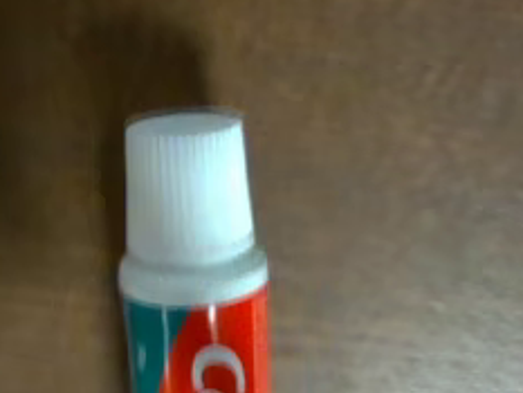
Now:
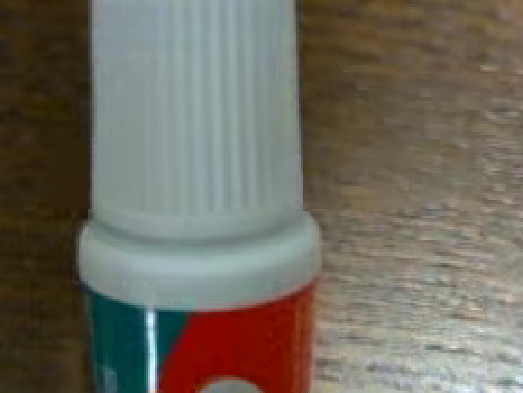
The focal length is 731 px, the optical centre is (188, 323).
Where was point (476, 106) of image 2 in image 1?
[382, 182]
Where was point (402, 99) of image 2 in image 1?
[336, 178]
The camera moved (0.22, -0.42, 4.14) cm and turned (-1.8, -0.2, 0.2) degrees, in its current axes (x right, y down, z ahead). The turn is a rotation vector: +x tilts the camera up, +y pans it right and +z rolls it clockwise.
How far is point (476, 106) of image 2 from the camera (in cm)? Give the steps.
Match in image 1: (382, 182)
Lens distortion: small
Corrected for the turn = (382, 182) rotated by (1.8, 0.2, -0.2) degrees = (385, 157)
Shift in x = 385 − 476 = -91 px
Pixels from centre = 385 − 188 = 197 px
Depth = (focal length × move right − pixels from centre × move ahead) / shift = (731 × 0.22 − 197 × 4.14) / (-91) = (160.82 − 815.58) / (-91) = -654.76 / (-91) = 7.2 cm
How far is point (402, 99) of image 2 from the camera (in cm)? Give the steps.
Match in image 1: (336, 178)
Lens distortion: small
Corrected for the turn = (336, 178) rotated by (1.8, 0.2, -0.2) degrees = (339, 153)
Shift in x = 339 − 402 = -63 px
Pixels from centre = 339 − 188 = 151 px
Depth = (focal length × move right − pixels from centre × move ahead) / shift = (731 × 0.22 − 151 × 4.14) / (-63) = (160.82 − 625.14) / (-63) = -464.32 / (-63) = 7.4 cm
